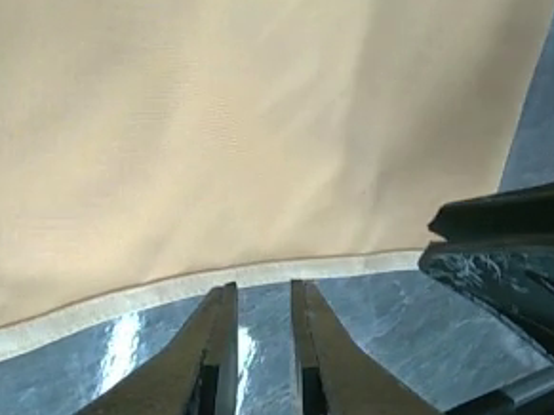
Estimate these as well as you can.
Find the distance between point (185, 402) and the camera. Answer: Depth: 3.4 inches.
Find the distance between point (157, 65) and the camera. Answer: Depth: 8.3 inches.
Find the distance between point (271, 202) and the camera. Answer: Depth: 10.6 inches.
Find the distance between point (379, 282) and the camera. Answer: Depth: 13.7 inches.
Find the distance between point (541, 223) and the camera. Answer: Depth: 10.5 inches.
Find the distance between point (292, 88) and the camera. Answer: Depth: 9.8 inches.
